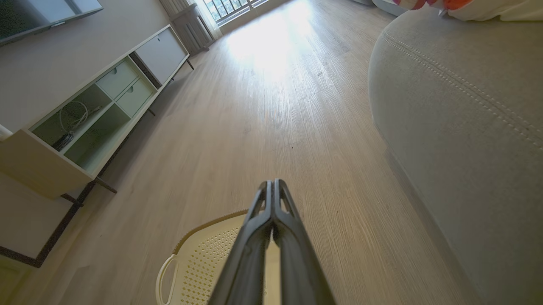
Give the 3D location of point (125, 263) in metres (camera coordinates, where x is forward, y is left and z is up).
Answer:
(0.778, 0.553, -0.427)

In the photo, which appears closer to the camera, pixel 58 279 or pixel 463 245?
pixel 463 245

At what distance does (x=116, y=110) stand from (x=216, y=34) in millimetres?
2376

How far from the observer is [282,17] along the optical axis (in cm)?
241.1

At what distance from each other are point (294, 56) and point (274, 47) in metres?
0.418

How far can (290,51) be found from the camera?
1.541m

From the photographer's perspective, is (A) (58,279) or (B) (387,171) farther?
(A) (58,279)

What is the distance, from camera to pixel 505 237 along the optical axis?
0.191 m

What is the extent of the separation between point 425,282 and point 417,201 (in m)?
0.172

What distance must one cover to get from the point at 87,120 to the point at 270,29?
6.228 feet

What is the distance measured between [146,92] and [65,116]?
1.806 ft

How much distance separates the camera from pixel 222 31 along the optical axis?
327.9 cm

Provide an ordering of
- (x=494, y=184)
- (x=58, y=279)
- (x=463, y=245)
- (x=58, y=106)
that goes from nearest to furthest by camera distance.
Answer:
(x=494, y=184) < (x=463, y=245) < (x=58, y=279) < (x=58, y=106)

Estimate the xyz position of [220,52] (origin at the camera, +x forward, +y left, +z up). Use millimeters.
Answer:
(2570, 617, 1226)

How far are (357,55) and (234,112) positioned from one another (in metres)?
0.733

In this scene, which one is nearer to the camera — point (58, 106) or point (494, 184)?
point (494, 184)

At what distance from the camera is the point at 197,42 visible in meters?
3.046

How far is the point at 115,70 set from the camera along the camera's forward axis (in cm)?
142.6

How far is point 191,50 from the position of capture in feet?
10.207

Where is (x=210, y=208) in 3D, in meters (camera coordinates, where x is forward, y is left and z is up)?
(0.775, 0.223, -0.212)

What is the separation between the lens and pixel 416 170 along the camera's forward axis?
360 mm

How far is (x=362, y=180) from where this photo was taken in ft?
1.919

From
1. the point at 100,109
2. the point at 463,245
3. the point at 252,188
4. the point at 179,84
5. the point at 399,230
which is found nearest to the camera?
the point at 463,245
